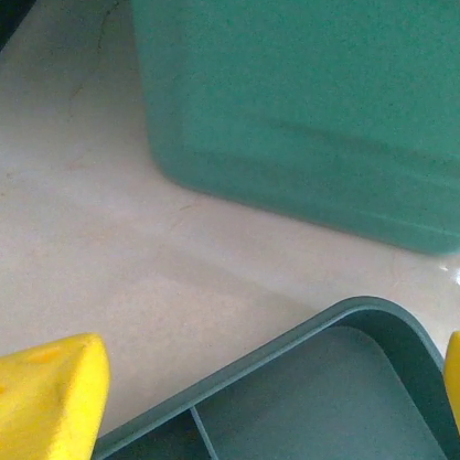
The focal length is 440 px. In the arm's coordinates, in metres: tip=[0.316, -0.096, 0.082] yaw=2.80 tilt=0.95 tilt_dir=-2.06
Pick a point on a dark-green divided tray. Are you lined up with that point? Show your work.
Dark-green divided tray: pixel (335, 394)
Going straight down, the gripper lands at: (250, 374)
Error right in the picture ≈ 0.034 m
Error up in the picture ≈ -0.004 m
Picture right, in the arm's axes = (cos(yaw), sin(yaw)) = (cos(2.80), sin(2.80)) = (-0.942, 0.335)
Picture up, in the arm's axes = (-sin(yaw), cos(yaw)) = (-0.335, -0.942)
Move = error right × picture right + error up × picture up = 0.034 × (-0.942, 0.335) + (-0.004) × (-0.335, -0.942) = (-0.031, 0.015) m
Target = tip + move = (0.316, -0.096) + (-0.031, 0.015) = (0.285, -0.081) m
Distance to move = √((-0.031)² + 0.015²) = 0.034 m
Lined up (within 0.02 m)? 0.034 ≥ 0.02, so no
